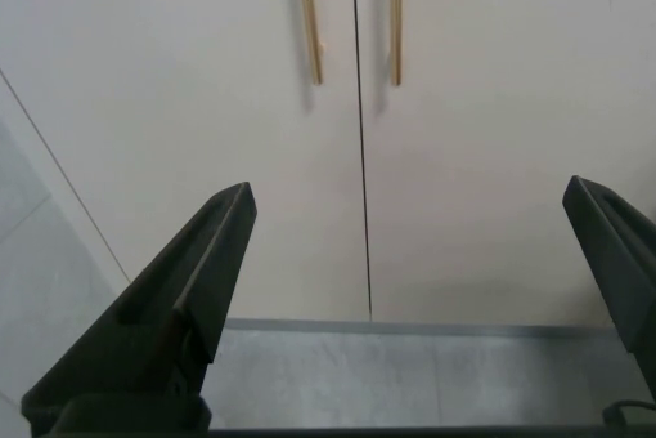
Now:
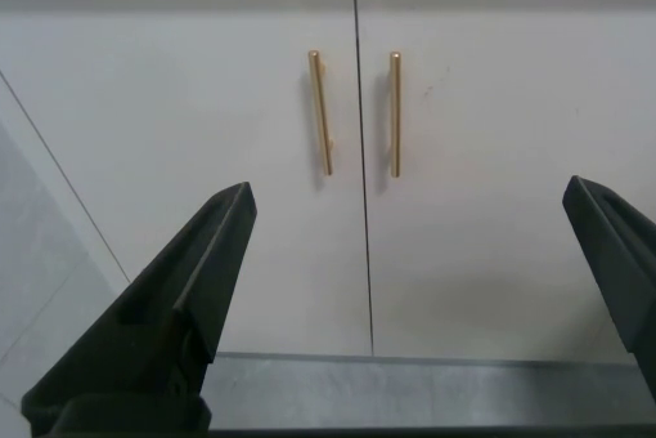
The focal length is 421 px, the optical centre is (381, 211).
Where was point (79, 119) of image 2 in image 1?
[28, 18]
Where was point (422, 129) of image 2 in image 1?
[426, 30]
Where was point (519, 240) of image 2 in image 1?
[533, 176]
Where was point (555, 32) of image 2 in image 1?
out of view
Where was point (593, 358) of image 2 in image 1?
[609, 324]
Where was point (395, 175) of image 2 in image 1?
[396, 85]
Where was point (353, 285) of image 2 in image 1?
[348, 234]
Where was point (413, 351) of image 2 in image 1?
[415, 315]
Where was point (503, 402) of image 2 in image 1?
[513, 374]
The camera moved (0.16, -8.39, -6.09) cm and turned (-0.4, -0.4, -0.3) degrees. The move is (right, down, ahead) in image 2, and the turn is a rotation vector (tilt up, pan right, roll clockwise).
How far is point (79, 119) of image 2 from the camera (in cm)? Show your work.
Same point in image 1: (28, 18)
Lens distortion: small
Without the rotation = (28, 18) rotated by (0.4, 0.4, 0.3) degrees = (33, 14)
Disparity in y = 14 - 119 = -105 px
Pixels from centre = 14 - 211 = -197 px
Depth = (focal length * move down - pixels from centre * move ahead) / disparity = (421 * (-8.39) - (-197) * (-6.09)) / (-105) = (-3532.19 - 1199.73) / (-105) = -4731.92 / (-105) = 45.1 cm
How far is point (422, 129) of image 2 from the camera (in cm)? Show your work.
Same point in image 1: (426, 30)
Lens distortion: small
Without the rotation = (426, 30) rotated by (0.4, 0.4, 0.3) degrees = (430, 27)
Disparity in y = 27 - 129 = -102 px
Pixels from centre = 27 - 211 = -184 px
Depth = (focal length * move down - pixels from centre * move ahead) / disparity = (421 * (-8.39) - (-184) * (-6.09)) / (-102) = (-3532.19 - 1120.56) / (-102) = -4652.75 / (-102) = 45.6 cm
